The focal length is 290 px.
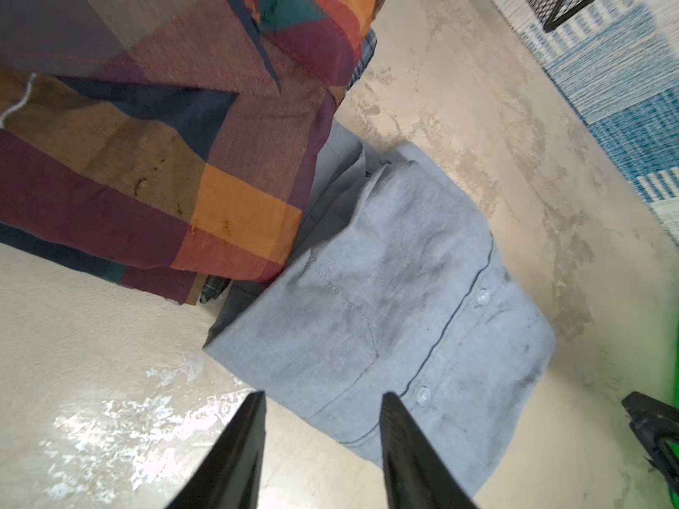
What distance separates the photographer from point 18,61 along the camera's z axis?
106 millimetres

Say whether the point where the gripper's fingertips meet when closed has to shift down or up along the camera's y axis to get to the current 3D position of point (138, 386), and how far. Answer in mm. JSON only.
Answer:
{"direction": "down", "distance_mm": 33}

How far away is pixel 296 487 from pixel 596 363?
43.6 centimetres

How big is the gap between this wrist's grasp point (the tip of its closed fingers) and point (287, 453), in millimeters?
159

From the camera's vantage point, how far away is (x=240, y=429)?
0.247ft

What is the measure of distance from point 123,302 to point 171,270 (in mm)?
59

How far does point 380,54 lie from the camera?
0.994 ft

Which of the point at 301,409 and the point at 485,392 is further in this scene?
the point at 485,392

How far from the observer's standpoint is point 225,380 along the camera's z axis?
20.5cm

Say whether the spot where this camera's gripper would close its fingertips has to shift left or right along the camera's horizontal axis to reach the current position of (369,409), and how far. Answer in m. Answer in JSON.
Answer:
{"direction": "right", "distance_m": 0.027}

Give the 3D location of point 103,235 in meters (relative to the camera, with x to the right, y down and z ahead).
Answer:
(-0.103, -0.008, 0.117)

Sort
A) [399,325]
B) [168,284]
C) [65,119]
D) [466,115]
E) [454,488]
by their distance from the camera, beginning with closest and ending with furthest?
1. [454,488]
2. [65,119]
3. [168,284]
4. [399,325]
5. [466,115]

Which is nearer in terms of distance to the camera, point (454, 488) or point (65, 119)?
point (454, 488)

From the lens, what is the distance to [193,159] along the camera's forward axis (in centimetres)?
13.6

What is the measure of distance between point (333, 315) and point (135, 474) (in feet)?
0.511

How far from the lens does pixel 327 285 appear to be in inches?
7.63

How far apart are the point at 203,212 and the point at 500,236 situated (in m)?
0.343

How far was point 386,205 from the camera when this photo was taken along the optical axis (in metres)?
0.213

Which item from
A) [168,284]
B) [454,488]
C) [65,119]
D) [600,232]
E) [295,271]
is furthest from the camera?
[600,232]

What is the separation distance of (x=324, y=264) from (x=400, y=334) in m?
0.077

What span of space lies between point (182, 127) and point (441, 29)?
362mm

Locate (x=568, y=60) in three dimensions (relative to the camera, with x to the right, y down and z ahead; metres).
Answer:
(0.347, -0.276, 0.447)

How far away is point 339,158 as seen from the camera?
0.256 meters

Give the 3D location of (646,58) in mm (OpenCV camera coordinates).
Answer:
(423, -253, 414)

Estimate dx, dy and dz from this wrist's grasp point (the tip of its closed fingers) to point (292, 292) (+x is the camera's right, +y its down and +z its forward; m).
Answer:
(-0.025, -0.025, 0.089)

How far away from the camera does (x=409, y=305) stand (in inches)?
8.59

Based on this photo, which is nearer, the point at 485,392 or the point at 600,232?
the point at 485,392
